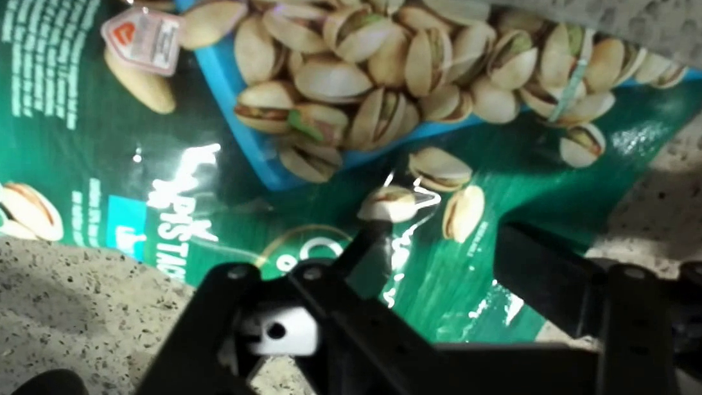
Q1. Locate the green packet and estimate the distance from the camera (inches).
A1. [318, 139], 5.5 inches

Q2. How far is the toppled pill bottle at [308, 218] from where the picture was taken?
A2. not in the image

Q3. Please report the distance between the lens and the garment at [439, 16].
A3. garment not visible

Q4. At which pixel can you see the worktop, and how far away, in inches?
A4. [118, 338], 9.2 inches

Q5. How far is the surface at [684, 139] from me, looking through this camera?
A5. 5.4 inches

